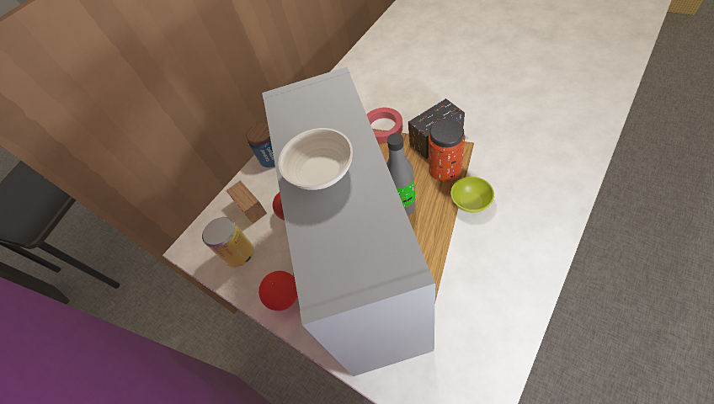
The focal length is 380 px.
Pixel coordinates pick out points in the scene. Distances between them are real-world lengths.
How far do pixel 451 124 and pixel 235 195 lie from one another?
534 mm

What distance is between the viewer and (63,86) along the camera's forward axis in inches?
31.01

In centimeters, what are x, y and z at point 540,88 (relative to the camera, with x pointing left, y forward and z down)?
(-49.9, 103.3, -30.7)

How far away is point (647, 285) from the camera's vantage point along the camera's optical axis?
4.608ft

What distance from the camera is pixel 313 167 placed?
21.84 inches

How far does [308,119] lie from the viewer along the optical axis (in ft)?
2.030

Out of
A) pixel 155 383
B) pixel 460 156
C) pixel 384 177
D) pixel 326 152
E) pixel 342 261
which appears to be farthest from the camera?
pixel 460 156

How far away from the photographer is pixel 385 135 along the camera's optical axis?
999mm

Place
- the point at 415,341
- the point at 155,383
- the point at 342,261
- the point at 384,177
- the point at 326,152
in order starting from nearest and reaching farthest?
the point at 342,261, the point at 384,177, the point at 326,152, the point at 415,341, the point at 155,383

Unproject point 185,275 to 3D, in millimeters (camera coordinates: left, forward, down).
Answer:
(578, 1284, 248)

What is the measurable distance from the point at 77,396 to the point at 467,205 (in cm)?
74.7

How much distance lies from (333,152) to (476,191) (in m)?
0.448

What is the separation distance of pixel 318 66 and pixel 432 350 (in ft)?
3.718

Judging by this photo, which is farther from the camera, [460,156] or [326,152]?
[460,156]

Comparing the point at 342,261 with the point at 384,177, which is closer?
the point at 342,261

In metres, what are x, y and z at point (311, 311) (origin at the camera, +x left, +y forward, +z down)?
(0.053, 0.439, 0.127)

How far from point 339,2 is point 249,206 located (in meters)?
0.939

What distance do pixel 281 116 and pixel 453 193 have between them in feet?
1.421

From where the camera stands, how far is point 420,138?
92.4cm

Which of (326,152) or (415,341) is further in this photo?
(415,341)

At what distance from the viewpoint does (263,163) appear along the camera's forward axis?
3.339 feet

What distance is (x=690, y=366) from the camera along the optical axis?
1247mm

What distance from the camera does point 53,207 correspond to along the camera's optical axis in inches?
58.37
